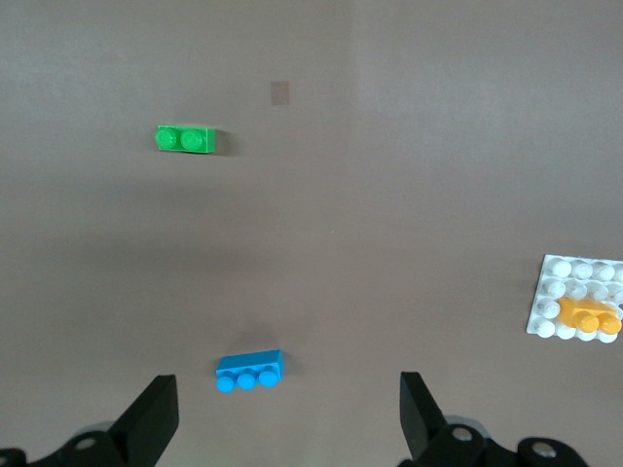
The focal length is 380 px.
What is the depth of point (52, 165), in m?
0.53
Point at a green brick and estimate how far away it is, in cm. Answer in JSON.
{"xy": [178, 138], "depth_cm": 48.1}
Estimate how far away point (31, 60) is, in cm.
49.2
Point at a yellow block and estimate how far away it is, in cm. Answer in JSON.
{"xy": [587, 315], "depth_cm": 51.8}
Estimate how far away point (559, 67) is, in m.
0.49
